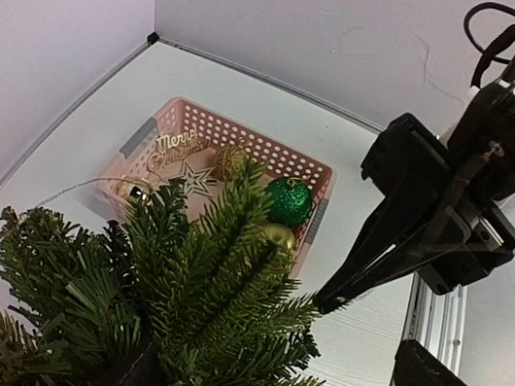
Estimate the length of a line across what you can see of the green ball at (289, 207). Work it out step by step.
Actual size ~ 7.4 cm
Edge pixels: (286, 177), (291, 227)
Apparent size = sqrt((291 - 286)**2 + (227 - 177)**2) = 50 px
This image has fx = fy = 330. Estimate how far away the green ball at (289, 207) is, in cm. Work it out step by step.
Depth = focal length * actual size / apparent size = 330 * 7.4 / 50 = 48.8 cm
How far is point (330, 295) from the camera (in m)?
0.15
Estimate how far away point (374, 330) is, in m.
0.46
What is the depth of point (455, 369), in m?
0.43
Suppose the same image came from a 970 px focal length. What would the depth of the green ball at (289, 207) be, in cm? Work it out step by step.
Depth = focal length * actual size / apparent size = 970 * 7.4 / 50 = 143.6 cm
